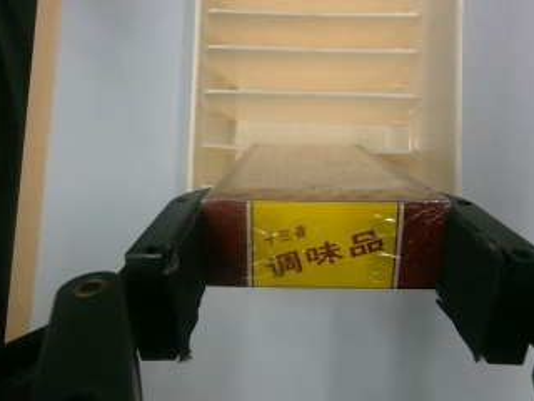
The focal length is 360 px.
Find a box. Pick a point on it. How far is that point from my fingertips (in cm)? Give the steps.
Where the fingertips would meet: at (310, 221), depth ≈ 11.2 cm
Box: at (324, 221), depth ≈ 8.3 cm
Forward = object depth - fingertip depth = 8.3 - 11.2 = -2.9 cm
Right of the fingertips ≈ 0.1 cm
Down from the fingertips ≈ -0.2 cm
Straight-line distance = √(forward² + right² + down²) = √((-2.9)² + 0.1² + (-0.2)²) = 2.9 cm
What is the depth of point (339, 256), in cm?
8.6
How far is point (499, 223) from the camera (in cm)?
8.0
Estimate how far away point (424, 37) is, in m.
0.203
